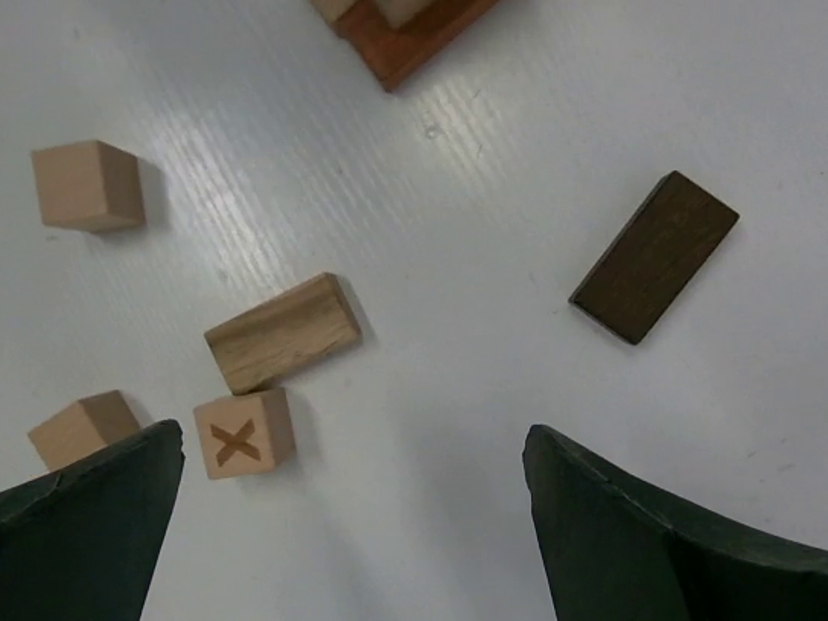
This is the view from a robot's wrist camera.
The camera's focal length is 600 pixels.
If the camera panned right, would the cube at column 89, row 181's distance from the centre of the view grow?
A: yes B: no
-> A
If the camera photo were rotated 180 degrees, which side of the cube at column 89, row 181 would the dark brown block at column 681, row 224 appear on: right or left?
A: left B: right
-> A
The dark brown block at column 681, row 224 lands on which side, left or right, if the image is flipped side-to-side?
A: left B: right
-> A
